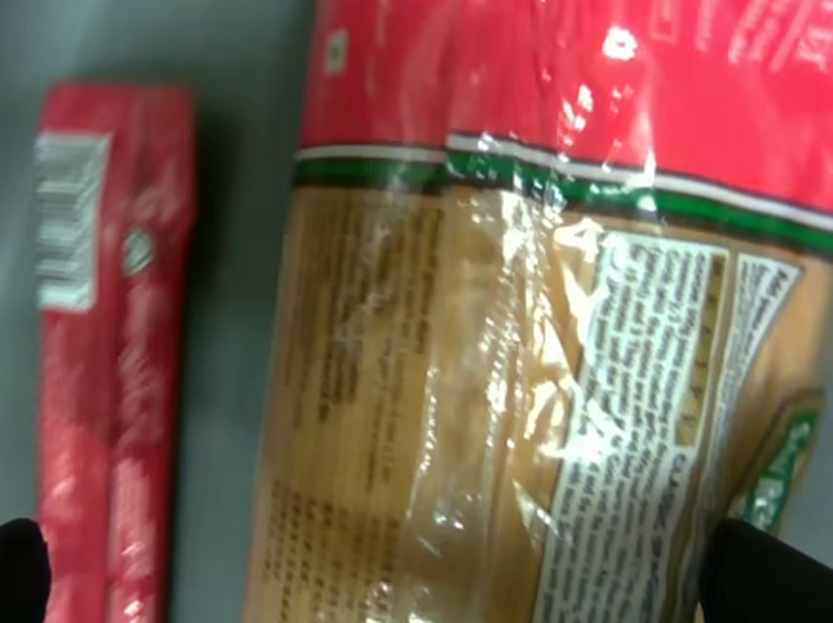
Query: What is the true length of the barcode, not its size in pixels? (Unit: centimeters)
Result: 3.1 centimetres
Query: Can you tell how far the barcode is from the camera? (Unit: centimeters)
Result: 10.9 centimetres
